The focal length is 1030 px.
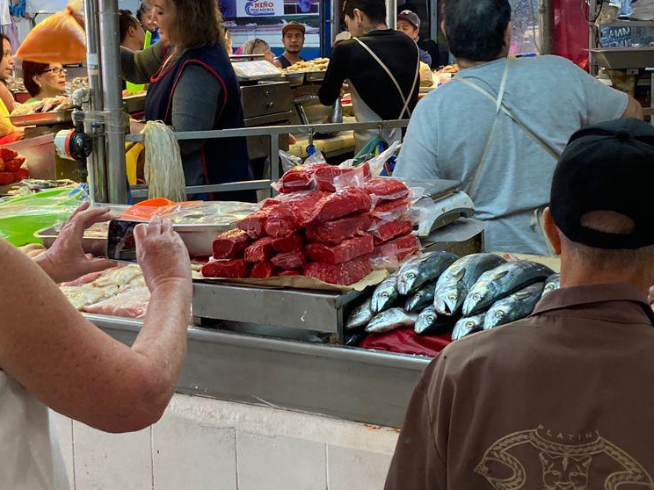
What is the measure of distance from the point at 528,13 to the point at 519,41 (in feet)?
1.40

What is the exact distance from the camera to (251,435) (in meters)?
2.82

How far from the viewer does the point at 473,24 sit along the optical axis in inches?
146

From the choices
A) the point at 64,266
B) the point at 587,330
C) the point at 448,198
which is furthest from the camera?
the point at 448,198

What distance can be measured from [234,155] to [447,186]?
1944mm

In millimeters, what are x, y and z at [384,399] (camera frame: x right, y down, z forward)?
(144, 389, 2630)

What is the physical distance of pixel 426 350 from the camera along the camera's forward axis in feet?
8.44

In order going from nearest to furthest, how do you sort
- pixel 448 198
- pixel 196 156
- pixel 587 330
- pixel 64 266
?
pixel 587 330 < pixel 64 266 < pixel 448 198 < pixel 196 156

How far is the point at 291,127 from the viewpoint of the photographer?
4.29 metres

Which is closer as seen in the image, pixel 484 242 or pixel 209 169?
pixel 484 242

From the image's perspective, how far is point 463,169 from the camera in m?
3.73

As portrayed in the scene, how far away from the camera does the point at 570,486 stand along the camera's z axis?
5.17ft

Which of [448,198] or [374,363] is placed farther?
[448,198]

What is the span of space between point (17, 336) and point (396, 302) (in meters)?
1.25

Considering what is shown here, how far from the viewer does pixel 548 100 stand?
3632 mm

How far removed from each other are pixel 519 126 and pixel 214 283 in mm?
1370

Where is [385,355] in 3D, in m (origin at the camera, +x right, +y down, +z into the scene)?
(0.14, 0.27, 2.58)

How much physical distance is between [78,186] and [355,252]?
1.88 meters

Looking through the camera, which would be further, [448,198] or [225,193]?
[225,193]

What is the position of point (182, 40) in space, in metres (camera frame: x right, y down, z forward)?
(-0.71, -1.00, 4.98)

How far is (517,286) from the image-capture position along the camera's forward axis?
2644 millimetres

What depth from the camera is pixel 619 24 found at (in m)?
9.74

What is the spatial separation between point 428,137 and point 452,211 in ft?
1.59
